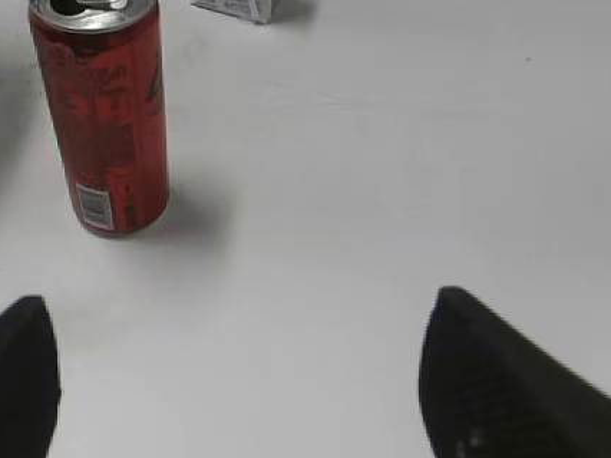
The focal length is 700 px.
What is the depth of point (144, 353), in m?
0.343
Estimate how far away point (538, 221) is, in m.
0.405
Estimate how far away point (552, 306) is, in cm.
37.0
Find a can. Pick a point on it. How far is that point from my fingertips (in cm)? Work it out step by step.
Where the fingertips would meet: pixel (244, 351), depth ≈ 12.1 cm
Can: pixel (93, 6), depth ≈ 29.0 cm
Forward = object depth − fingertip depth = 29.0 − 12.1 = 16.9 cm
Right of the fingertips ≈ -6.3 cm
Down from the fingertips ≈ -10.6 cm
Total distance = √(forward² + right² + down²) = √(16.9² + (-6.3)² + (-10.6)²) = 20.9 cm
